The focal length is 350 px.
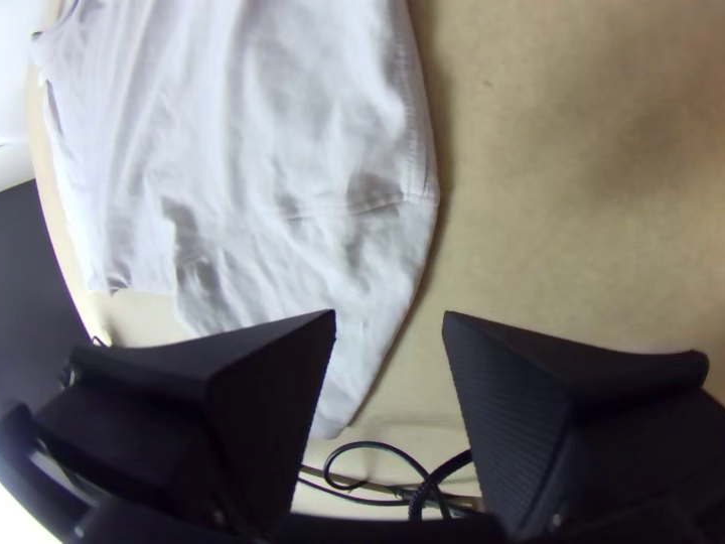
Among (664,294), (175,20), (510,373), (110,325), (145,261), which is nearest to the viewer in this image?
(510,373)

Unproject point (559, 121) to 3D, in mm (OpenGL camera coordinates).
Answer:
(76, 57, -108)

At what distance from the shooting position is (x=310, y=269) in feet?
0.643

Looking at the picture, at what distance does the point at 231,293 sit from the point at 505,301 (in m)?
0.186

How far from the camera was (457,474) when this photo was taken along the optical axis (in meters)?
0.228

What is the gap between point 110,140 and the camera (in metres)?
0.256

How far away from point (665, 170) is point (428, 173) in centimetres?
10.5

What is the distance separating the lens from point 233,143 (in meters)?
0.184

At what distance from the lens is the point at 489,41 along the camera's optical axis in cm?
10.6

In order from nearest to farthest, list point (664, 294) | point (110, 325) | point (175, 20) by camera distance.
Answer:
point (664, 294)
point (175, 20)
point (110, 325)

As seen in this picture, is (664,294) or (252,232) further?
(252,232)

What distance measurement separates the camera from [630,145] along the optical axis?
9.8 centimetres

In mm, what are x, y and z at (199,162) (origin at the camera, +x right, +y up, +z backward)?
(-110, 69, -204)

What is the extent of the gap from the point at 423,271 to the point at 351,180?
0.055 meters

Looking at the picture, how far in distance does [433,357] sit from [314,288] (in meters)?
0.078

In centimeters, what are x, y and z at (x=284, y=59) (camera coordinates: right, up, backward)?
(-4.1, 10.4, -14.7)

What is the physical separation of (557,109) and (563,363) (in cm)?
10.4

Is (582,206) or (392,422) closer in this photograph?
(582,206)

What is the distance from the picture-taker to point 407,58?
0.403 ft

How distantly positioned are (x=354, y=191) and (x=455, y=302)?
7.3 centimetres

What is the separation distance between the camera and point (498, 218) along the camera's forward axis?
137 millimetres

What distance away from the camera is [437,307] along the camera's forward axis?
17.1cm

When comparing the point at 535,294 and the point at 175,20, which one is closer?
the point at 535,294
